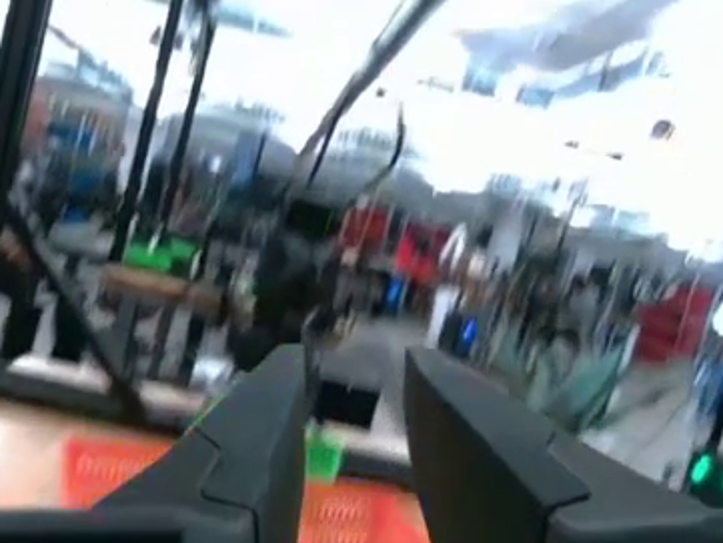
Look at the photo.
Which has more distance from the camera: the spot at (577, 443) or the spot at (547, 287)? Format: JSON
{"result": "spot at (547, 287)"}
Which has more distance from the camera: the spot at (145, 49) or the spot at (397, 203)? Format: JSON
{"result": "spot at (397, 203)"}
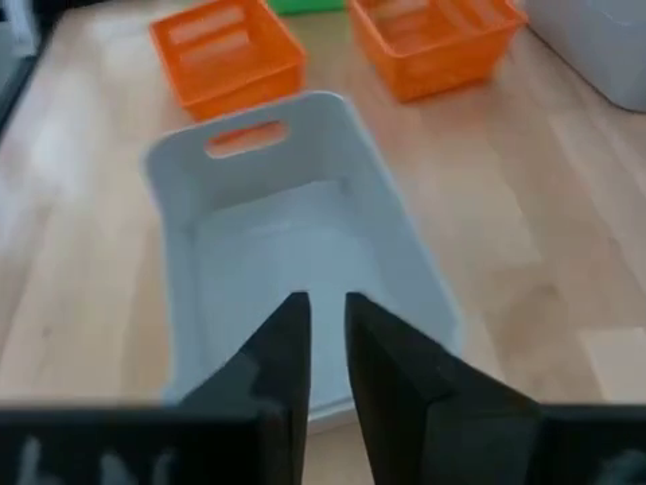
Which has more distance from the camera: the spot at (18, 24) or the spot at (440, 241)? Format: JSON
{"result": "spot at (18, 24)"}
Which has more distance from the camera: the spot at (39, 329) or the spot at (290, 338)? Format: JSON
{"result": "spot at (39, 329)"}
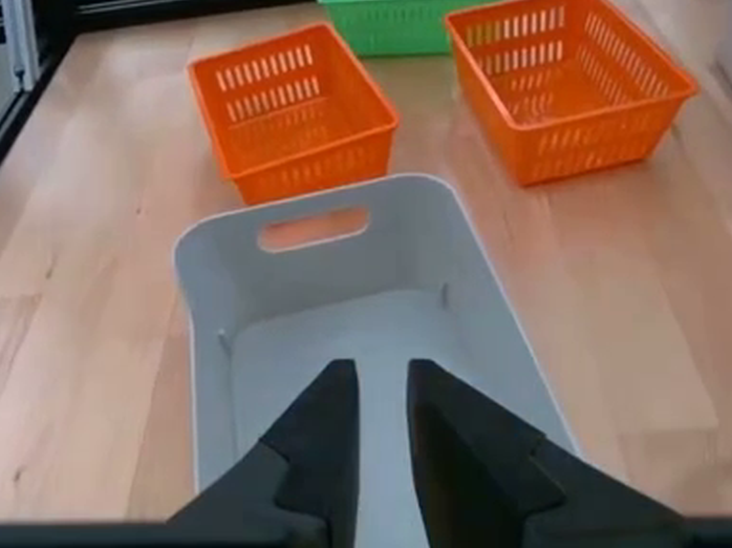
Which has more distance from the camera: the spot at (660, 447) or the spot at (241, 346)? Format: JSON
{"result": "spot at (241, 346)"}
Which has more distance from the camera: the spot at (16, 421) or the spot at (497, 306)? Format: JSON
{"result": "spot at (16, 421)"}
